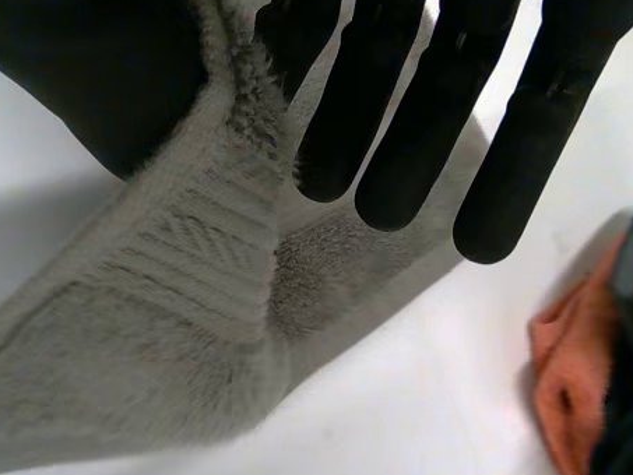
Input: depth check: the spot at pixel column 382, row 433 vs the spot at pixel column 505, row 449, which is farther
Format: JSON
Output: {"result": "spot at pixel column 505, row 449"}
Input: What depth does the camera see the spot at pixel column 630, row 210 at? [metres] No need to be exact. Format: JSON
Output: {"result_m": 0.49}
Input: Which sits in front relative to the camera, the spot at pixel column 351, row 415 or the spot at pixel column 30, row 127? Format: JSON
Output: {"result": "spot at pixel column 30, row 127"}
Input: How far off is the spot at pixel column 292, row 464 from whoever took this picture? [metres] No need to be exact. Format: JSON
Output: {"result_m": 0.26}
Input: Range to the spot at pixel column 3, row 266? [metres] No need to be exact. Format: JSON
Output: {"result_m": 0.21}
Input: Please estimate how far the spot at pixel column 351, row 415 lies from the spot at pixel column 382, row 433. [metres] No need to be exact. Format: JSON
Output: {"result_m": 0.02}
